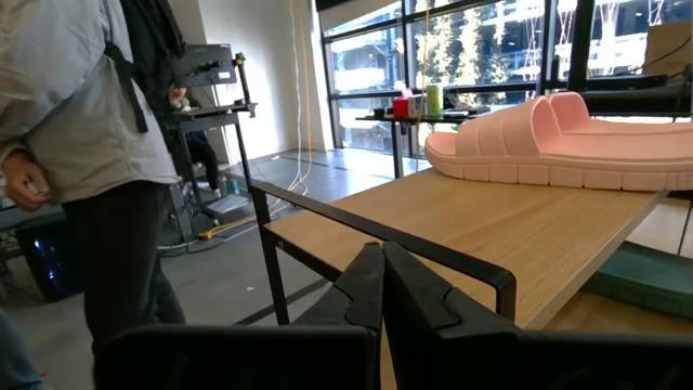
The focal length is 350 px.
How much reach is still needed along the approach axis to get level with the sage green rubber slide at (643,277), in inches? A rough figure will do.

around 8 in

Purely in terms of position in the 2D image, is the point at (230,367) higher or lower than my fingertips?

lower

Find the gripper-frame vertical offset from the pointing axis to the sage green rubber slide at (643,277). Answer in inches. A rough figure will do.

down: 6 in

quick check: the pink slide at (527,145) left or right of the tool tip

right

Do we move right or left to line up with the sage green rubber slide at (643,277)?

right

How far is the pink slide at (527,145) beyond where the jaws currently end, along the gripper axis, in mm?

around 178 mm

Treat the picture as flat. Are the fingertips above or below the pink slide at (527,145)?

below

